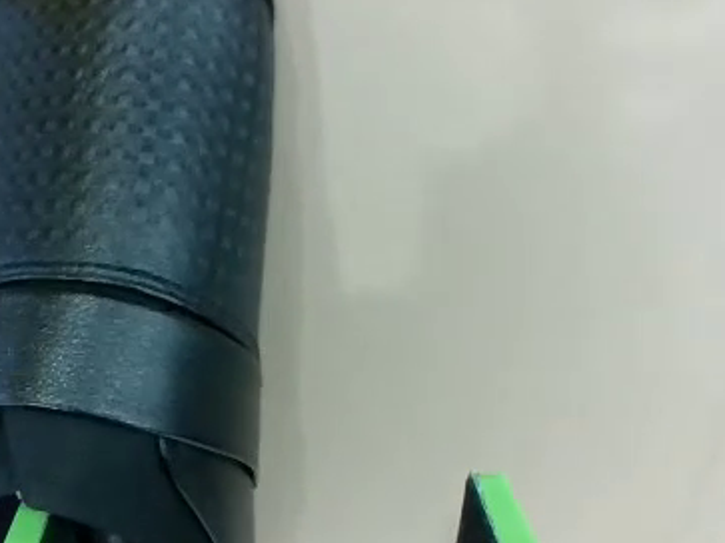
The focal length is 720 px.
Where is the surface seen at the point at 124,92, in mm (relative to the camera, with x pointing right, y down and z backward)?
(-46, -36, -135)

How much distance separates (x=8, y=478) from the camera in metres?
0.115

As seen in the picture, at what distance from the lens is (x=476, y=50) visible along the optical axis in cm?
18.9

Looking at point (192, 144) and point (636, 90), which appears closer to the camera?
point (192, 144)

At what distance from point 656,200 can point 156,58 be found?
0.476 feet

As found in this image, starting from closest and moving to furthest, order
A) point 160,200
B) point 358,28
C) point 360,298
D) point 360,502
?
point 160,200, point 358,28, point 360,298, point 360,502

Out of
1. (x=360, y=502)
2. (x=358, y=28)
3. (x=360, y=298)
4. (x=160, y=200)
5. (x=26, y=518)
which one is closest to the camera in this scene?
(x=26, y=518)

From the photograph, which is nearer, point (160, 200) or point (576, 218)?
point (160, 200)

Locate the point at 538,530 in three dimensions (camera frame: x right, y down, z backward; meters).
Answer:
(0.063, 0.088, -0.235)

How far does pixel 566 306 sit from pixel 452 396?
0.144ft

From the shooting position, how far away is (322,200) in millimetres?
200

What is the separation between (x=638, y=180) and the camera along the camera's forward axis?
0.657ft

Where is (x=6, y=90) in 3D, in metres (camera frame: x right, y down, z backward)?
(-0.073, -0.039, -0.135)

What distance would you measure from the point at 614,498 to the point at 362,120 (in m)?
0.152

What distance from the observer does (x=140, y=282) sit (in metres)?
0.130

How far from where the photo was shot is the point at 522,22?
187 mm

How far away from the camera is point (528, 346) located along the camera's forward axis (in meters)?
0.215

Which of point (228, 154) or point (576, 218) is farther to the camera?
point (576, 218)

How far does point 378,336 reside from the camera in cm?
21.3

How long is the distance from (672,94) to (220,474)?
6.28 inches

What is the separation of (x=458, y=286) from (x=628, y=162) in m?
0.061

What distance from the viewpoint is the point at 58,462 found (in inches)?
4.56

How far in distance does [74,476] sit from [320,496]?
124 millimetres
